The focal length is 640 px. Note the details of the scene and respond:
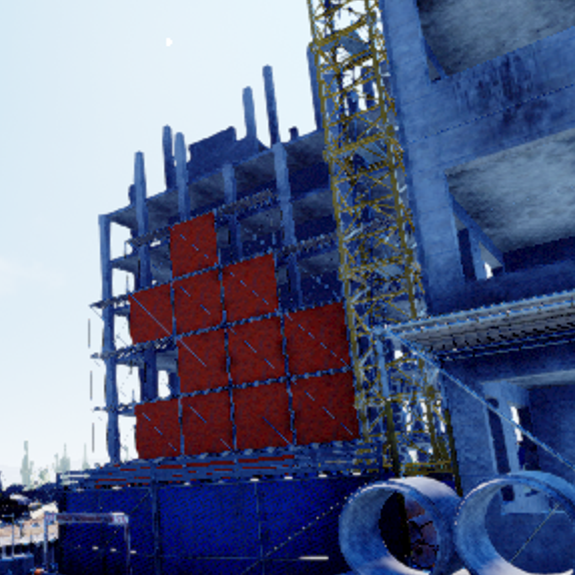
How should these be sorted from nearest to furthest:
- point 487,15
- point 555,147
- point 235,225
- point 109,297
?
point 555,147, point 487,15, point 235,225, point 109,297

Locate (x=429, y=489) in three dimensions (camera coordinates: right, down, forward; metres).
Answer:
(1.53, 2.34, 7.61)

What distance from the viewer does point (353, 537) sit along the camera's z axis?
7707mm

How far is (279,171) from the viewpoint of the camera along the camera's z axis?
43674 mm

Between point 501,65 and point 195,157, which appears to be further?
point 195,157

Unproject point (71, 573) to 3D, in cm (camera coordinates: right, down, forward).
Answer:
(-455, 603, 1239)

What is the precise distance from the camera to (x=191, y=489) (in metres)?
10.2

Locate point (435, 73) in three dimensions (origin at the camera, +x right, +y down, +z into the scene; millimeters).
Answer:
(3366, -5154, 17210)

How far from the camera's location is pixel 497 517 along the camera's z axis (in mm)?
11280

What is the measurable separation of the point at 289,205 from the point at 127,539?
34129 mm

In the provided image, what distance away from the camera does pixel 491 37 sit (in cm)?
1704

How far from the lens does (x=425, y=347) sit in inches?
448

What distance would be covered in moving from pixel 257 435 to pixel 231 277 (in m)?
10.2

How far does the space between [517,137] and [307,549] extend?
8040mm

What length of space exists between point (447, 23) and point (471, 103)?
163 inches

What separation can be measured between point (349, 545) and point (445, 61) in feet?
44.7

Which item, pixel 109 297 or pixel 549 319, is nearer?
pixel 549 319

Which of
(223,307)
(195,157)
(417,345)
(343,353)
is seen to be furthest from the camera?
(195,157)

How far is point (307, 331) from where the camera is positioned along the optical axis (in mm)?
38193

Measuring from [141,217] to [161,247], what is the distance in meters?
3.11

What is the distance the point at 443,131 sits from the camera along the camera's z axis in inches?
517

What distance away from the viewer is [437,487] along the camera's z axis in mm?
7919
